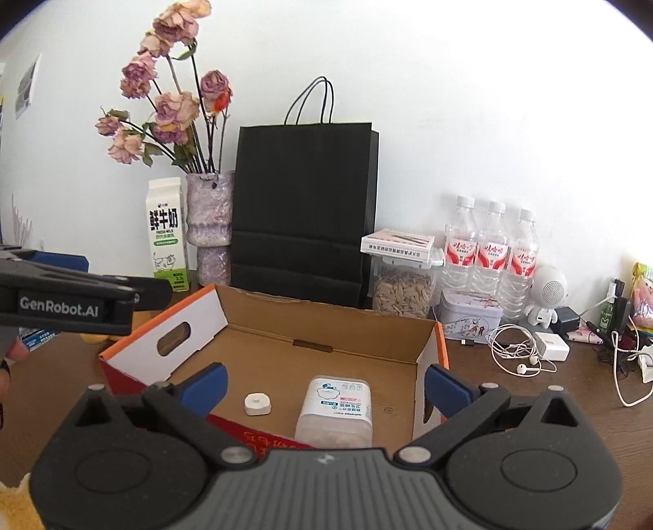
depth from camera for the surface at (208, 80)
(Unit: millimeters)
about 379 millimeters
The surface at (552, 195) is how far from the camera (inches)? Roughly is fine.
about 18 inches
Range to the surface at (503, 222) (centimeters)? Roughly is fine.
about 48 centimeters
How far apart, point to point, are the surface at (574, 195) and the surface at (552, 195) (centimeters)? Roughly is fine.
about 6 centimeters
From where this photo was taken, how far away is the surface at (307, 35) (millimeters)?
about 468 millimeters
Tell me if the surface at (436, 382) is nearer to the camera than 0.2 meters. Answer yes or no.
yes
